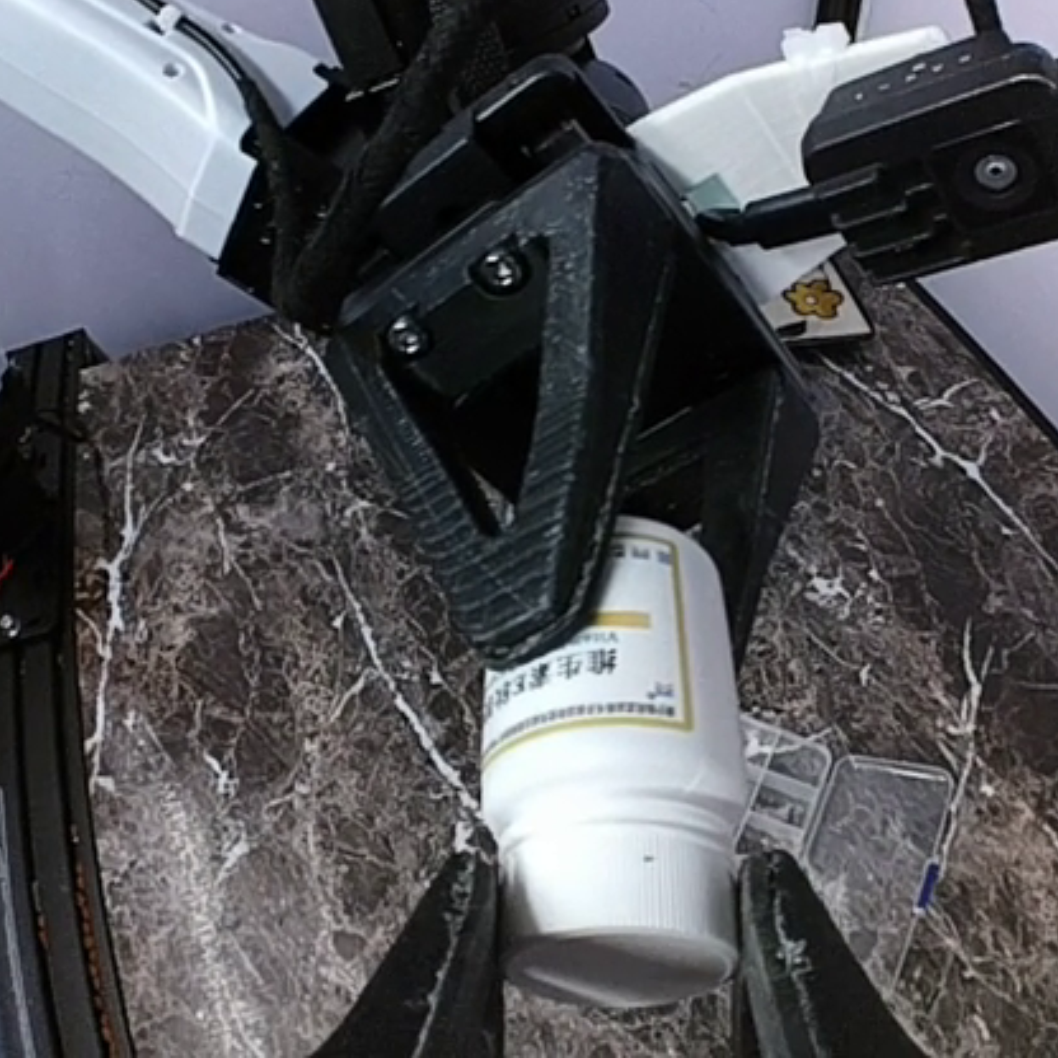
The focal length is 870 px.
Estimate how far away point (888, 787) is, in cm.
44.0
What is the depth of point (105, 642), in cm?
47.1
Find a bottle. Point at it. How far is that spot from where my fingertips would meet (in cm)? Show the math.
Where the fingertips would meet: at (617, 890), depth ≈ 9.4 cm
Bottle: at (614, 759), depth ≈ 9.3 cm
Ahead = object depth - fingertip depth = 9.3 - 9.4 = -0.1 cm
Right of the fingertips ≈ 0.0 cm
Down from the fingertips ≈ -1.7 cm
Distance = √(ahead² + right² + down²) = √((-0.1)² + 0.0² + (-1.7)²) = 1.7 cm
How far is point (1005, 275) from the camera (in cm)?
66.3
